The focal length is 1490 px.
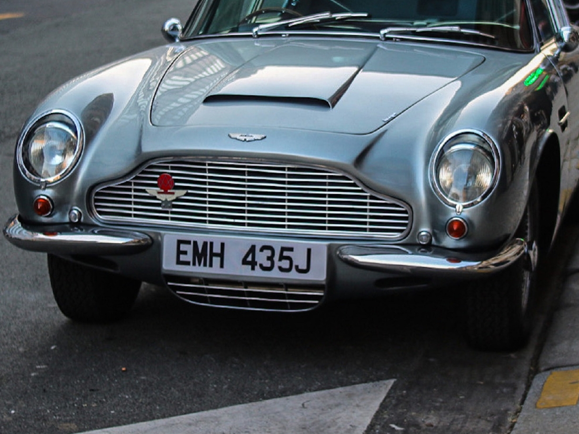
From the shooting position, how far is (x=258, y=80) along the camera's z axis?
5.31 meters

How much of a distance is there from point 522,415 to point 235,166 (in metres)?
1.21

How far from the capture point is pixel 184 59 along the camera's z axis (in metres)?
5.82

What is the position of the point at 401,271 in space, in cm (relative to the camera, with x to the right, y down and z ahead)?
(35, 17, 473)

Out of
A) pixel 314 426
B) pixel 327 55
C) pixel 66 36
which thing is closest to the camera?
pixel 314 426

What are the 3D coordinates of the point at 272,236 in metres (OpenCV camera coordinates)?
(-0.06, 0.06, 4.83)

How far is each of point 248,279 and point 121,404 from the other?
0.57 meters

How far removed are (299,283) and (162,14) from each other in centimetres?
1297

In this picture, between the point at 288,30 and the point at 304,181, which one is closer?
the point at 304,181

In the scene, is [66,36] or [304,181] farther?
[66,36]

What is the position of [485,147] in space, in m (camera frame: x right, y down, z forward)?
(0.64, -0.23, 4.84)

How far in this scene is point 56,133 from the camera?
17.1 ft

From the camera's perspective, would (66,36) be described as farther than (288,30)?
Yes

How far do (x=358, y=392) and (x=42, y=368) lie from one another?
42.5 inches

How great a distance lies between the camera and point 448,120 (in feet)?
16.2

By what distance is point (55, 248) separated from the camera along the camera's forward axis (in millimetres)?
5094

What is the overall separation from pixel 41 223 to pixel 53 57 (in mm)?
8561

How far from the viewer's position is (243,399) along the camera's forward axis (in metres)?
4.75

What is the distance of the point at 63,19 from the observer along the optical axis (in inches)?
672

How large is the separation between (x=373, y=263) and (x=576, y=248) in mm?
2100

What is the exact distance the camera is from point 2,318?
18.4ft

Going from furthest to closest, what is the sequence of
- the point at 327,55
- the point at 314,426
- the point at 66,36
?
the point at 66,36, the point at 327,55, the point at 314,426

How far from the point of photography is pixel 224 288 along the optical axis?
4945 mm
